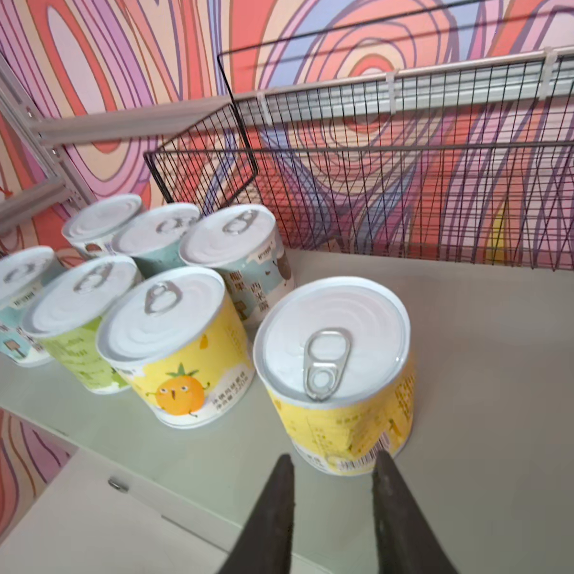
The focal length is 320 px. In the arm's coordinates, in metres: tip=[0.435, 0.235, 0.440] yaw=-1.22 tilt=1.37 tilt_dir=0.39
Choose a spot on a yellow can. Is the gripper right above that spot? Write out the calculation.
Yellow can: at (335, 368)
Going straight down, the gripper lands at: (356, 552)
Offset right in the picture ≈ 0.003 m
Offset up in the picture ≈ 0.043 m
Picture right, in the arm's axes = (cos(yaw), sin(yaw)) = (cos(-1.22), sin(-1.22)) = (0.344, -0.939)
Picture up, in the arm's axes = (-sin(yaw), cos(yaw)) = (0.939, 0.344)
Move = offset right × picture right + offset up × picture up = 0.003 × (0.344, -0.939) + 0.043 × (0.939, 0.344) = (0.041, 0.012) m
New position = tip + move = (0.435, 0.235) + (0.041, 0.012) = (0.476, 0.247) m
Distance to move = √(0.041² + 0.012²) = 0.043 m
Lined up (within 0.02 m)? 0.043 ≥ 0.02, so no
